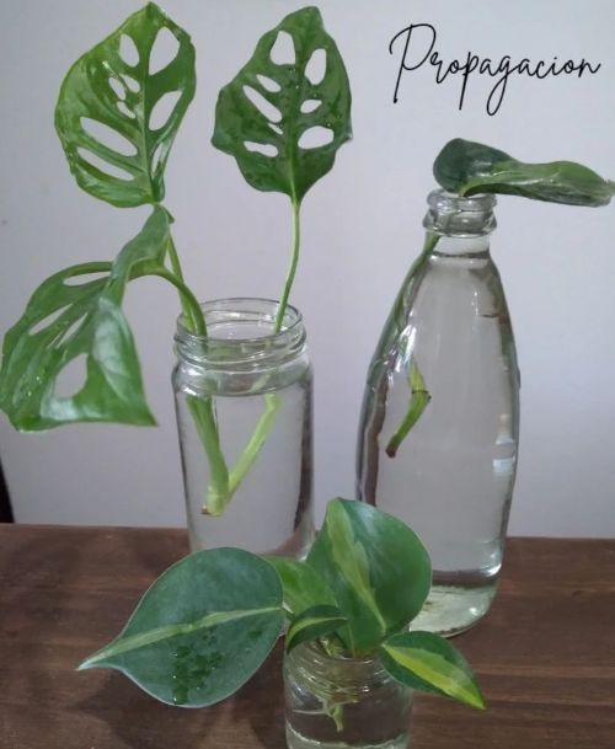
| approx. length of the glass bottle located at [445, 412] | 0.24 metres |
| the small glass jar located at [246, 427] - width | 0.07 metres |
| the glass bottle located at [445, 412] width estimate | 0.08 metres |
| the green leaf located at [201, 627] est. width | 0.06 metres |
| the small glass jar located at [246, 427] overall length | 0.14 metres |
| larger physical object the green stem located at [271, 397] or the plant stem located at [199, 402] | the green stem |
